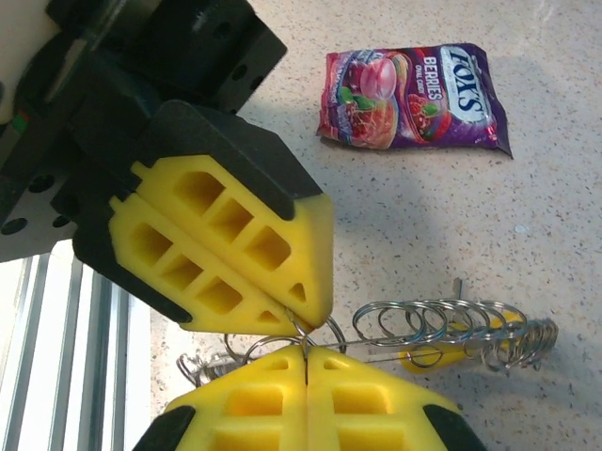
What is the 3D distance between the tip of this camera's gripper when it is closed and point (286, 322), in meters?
0.014

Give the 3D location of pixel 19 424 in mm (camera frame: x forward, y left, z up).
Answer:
(237, 184, -127)

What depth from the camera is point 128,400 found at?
0.787ft

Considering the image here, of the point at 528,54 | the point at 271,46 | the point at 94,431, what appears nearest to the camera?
the point at 271,46

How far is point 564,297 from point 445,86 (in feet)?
0.621

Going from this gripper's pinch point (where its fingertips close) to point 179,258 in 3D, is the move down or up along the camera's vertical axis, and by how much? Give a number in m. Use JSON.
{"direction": "up", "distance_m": 0.027}

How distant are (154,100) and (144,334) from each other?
0.716ft

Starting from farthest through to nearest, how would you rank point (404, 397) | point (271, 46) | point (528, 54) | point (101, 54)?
1. point (528, 54)
2. point (271, 46)
3. point (101, 54)
4. point (404, 397)

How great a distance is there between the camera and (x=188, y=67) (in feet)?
0.341

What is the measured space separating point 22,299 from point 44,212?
23.5 centimetres

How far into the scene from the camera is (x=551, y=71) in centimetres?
35.4

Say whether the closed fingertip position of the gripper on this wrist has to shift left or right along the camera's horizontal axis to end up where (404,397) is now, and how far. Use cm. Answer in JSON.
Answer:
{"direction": "right", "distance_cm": 1.7}

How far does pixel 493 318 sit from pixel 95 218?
239mm

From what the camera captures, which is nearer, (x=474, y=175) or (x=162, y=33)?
(x=162, y=33)

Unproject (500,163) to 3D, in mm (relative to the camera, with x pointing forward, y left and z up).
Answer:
(305, -165, 55)

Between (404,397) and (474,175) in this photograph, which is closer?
(404,397)

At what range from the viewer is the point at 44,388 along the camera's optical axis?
247mm

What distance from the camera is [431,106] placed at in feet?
1.001

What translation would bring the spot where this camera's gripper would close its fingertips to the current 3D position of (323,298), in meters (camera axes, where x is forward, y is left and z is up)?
(0.008, -0.004, 0.016)

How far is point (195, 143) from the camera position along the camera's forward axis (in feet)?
0.281

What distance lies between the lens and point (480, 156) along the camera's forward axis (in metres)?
0.311

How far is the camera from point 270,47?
122 mm

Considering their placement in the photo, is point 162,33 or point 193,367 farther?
point 193,367

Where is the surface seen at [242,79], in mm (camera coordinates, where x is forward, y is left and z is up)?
(123, 20, 50)

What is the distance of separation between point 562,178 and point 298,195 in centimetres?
29.0

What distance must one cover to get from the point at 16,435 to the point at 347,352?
0.716 feet

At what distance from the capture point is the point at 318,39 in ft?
1.371
